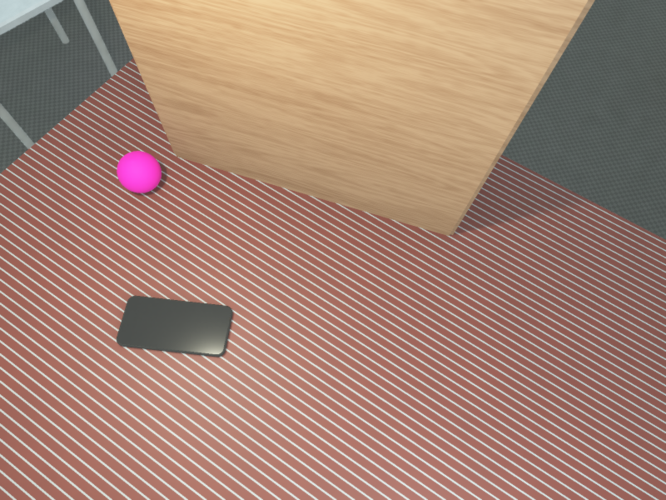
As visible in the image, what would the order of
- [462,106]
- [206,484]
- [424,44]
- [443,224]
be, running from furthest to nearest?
[443,224]
[206,484]
[462,106]
[424,44]

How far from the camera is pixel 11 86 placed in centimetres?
182.4

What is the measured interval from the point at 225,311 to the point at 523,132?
157.5cm

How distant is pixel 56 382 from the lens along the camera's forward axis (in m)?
0.60

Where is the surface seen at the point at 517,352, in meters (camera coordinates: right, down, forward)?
(0.247, 0.136, 0.644)

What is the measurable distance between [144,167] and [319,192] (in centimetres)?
24.9

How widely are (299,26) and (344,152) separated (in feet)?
0.60

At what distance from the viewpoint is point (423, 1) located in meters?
0.40

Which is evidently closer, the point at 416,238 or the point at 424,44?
the point at 424,44

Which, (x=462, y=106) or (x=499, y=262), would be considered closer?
(x=462, y=106)

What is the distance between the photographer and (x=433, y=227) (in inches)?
27.77

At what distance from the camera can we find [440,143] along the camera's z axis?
541 millimetres

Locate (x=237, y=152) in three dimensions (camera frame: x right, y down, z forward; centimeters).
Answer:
(-13.6, -13.8, 68.7)

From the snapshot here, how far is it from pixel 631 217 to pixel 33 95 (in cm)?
223.4

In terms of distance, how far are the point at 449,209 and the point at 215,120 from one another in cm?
33.4

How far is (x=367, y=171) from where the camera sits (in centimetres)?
63.0

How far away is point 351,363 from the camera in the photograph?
628 mm

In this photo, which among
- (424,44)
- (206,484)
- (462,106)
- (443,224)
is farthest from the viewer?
(443,224)

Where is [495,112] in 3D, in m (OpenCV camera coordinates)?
(0.161, -0.137, 0.477)

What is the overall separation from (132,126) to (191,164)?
0.12m

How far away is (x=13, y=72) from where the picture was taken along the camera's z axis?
1852 mm

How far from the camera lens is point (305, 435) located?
58.9cm
